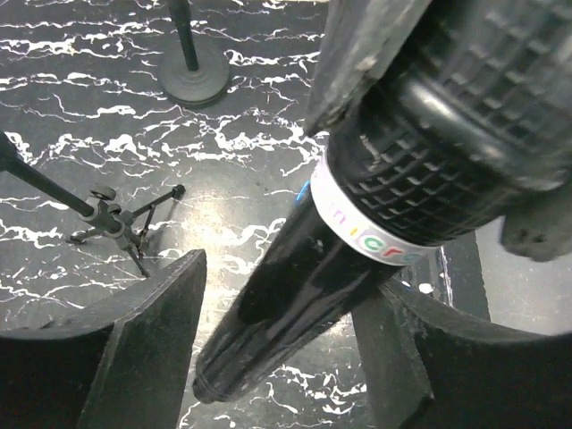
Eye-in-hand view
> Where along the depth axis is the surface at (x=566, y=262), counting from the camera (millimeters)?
505 millimeters or so.
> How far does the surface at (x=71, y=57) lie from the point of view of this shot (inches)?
Roughly 20 inches from the viewpoint.
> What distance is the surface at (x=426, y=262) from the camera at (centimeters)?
That's 49 centimeters.
